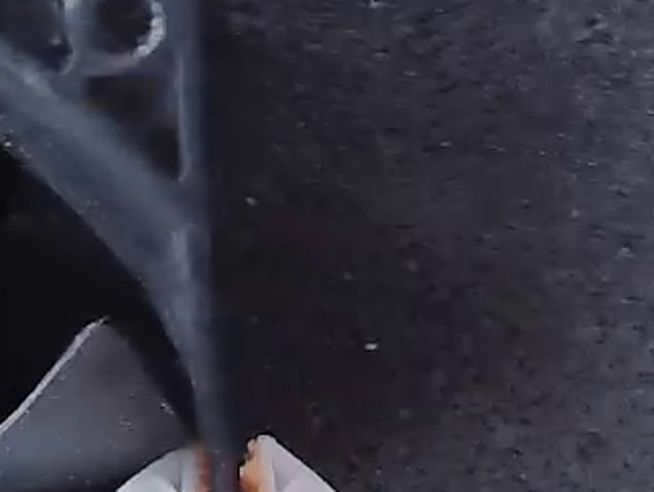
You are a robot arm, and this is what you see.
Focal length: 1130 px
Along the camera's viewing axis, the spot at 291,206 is 11 cm out.
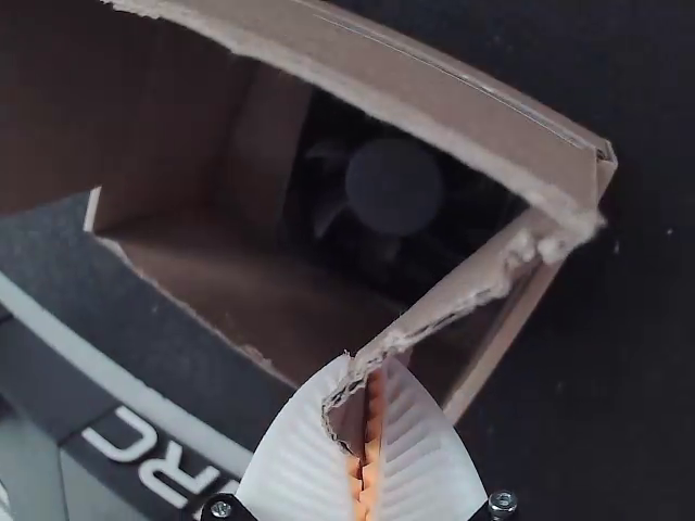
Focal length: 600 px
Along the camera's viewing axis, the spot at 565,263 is 25 cm out.
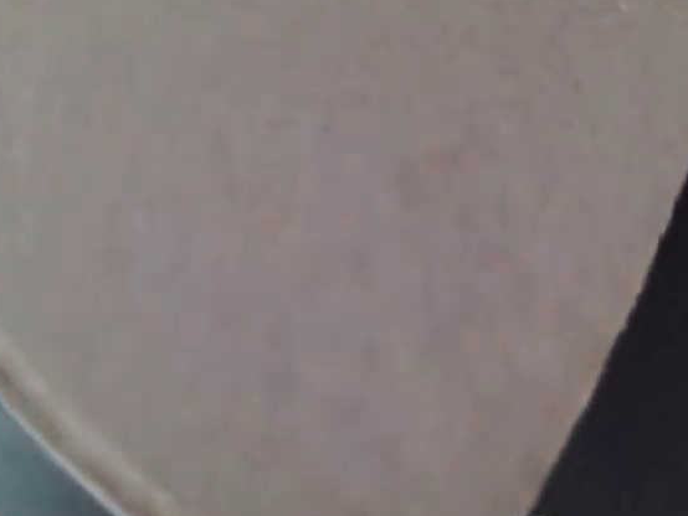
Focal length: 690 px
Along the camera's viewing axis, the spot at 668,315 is 21 cm out.
